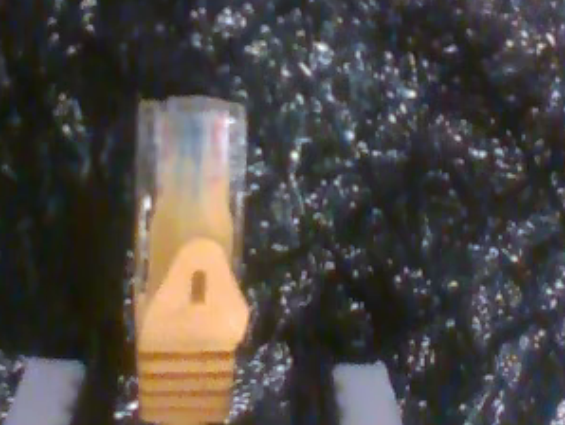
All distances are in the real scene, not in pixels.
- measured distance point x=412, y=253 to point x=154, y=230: 0.036 m
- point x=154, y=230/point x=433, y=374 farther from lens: Point x=433, y=374
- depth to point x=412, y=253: 0.143 m
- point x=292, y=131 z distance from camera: 0.133 m
